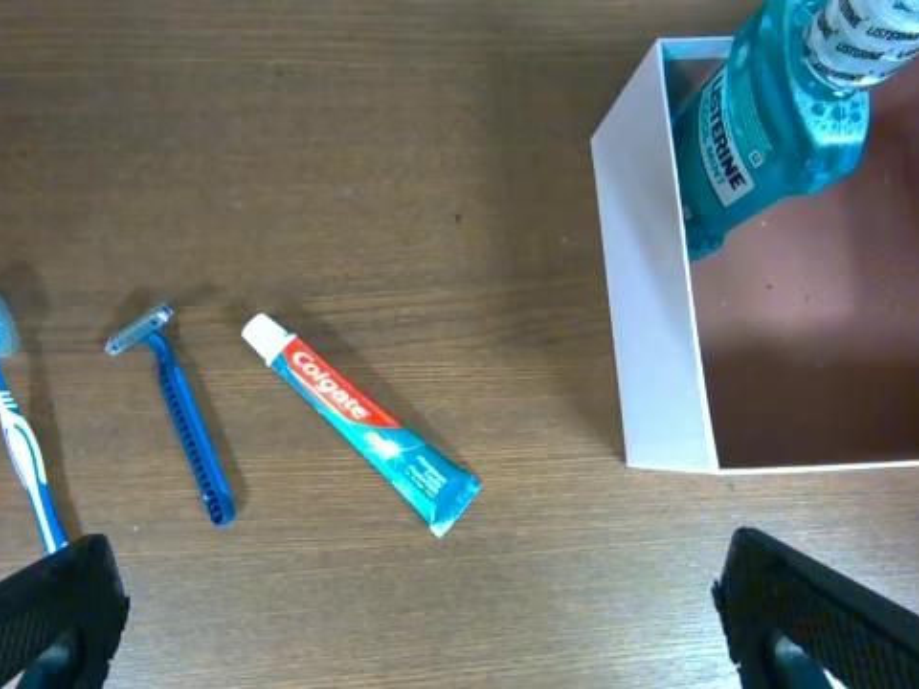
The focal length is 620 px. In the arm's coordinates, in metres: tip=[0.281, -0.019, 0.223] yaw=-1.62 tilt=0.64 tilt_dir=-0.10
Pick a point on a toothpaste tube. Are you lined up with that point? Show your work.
Toothpaste tube: at (431, 481)
Where the gripper would land, going straight down: (405, 495)
Offset right in the image ≈ 0.013 m
Offset up in the image ≈ 0.007 m
Image right, in the arm's axes = (cos(yaw), sin(yaw)) = (cos(-1.62), sin(-1.62)) = (-0.049, -0.999)
Image up, in the arm's axes = (-sin(yaw), cos(yaw)) = (0.999, -0.049)
Move = offset right × image right + offset up × image up = 0.013 × (-0.049, -0.999) + 0.007 × (0.999, -0.049) = (0.006, -0.013) m
Goal = tip + move = (0.281, -0.019) + (0.006, -0.013) = (0.287, -0.032) m
Length of the move = √(0.006² + (-0.013)²) = 0.014 m
Lined up (within 0.02 m)? 0.014 < 0.02, so yes
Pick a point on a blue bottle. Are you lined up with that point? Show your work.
Blue bottle: at (772, 125)
Where the gripper would land, going straight down: (405, 495)
Offset right in the image ≈ 0.136 m
Offset up in the image ≈ 0.144 m
Image right, in the arm's axes = (cos(yaw), sin(yaw)) = (cos(-1.62), sin(-1.62)) = (-0.049, -0.999)
Image up, in the arm's axes = (-sin(yaw), cos(yaw)) = (0.999, -0.049)
Move = offset right × image right + offset up × image up = 0.136 × (-0.049, -0.999) + 0.144 × (0.999, -0.049) = (0.137, -0.143) m
Goal = tip + move = (0.281, -0.019) + (0.137, -0.143) = (0.418, -0.162) m
Length of the move = √(0.137² + (-0.143)²) = 0.198 m
Lined up (within 0.02 m)? 0.198 ≥ 0.02, so no
